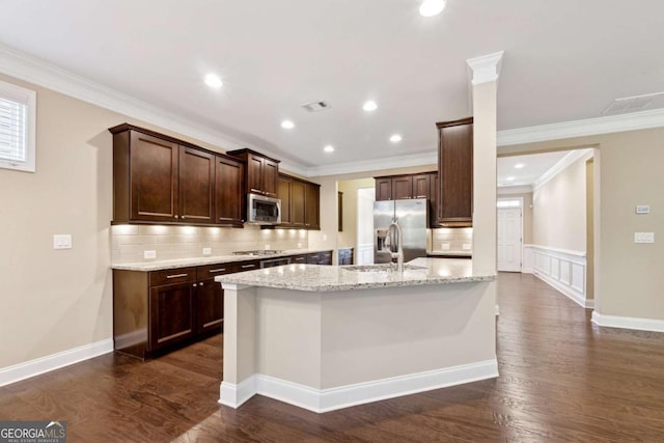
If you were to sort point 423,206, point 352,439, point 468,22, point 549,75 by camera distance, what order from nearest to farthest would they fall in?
point 352,439, point 468,22, point 549,75, point 423,206

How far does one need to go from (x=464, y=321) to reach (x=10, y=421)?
327 cm

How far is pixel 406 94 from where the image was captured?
3.23 m

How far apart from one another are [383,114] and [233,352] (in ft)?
10.2

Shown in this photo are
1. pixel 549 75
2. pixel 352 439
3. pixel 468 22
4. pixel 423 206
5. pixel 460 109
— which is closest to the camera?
pixel 352 439

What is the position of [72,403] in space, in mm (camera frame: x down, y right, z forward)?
(1328, -1901, 2180)

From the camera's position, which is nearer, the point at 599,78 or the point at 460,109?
the point at 599,78

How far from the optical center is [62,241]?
2.79 metres

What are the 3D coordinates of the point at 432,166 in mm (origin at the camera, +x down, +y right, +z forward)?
(-1028, 1871, 5570)

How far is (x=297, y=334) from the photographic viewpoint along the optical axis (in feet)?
7.11

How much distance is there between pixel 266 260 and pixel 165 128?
87.1 inches

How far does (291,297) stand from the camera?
2191 millimetres

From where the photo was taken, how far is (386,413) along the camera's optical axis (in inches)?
79.7

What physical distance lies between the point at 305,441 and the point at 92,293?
2661 millimetres

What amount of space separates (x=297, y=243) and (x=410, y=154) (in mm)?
2918

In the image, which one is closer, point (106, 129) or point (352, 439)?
point (352, 439)

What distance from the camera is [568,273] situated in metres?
5.85

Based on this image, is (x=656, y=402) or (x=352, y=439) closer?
(x=352, y=439)

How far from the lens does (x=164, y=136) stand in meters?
3.38

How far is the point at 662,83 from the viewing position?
118 inches

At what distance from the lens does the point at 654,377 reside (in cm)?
254

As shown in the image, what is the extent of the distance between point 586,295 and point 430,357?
4.29m

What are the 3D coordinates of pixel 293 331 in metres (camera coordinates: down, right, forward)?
(0.81, -0.29, 2.19)
